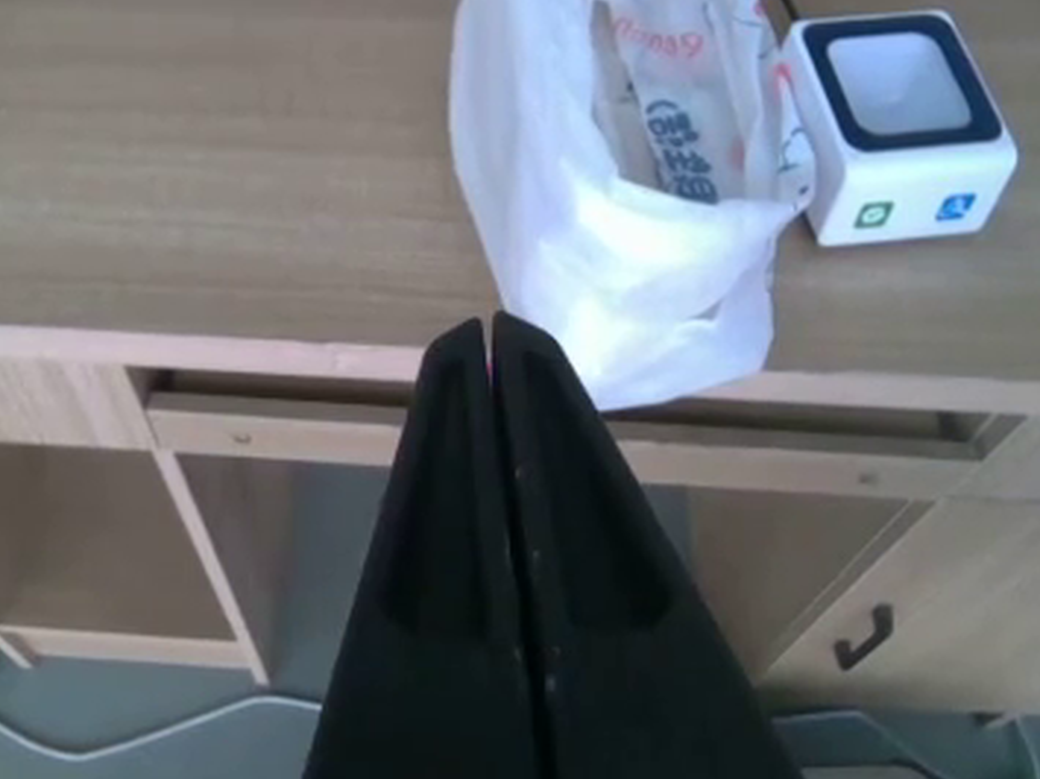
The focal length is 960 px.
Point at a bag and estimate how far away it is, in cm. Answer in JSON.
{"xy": [599, 270], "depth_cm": 37.5}
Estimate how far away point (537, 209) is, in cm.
38.6
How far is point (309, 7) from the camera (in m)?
0.62
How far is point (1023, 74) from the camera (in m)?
0.59
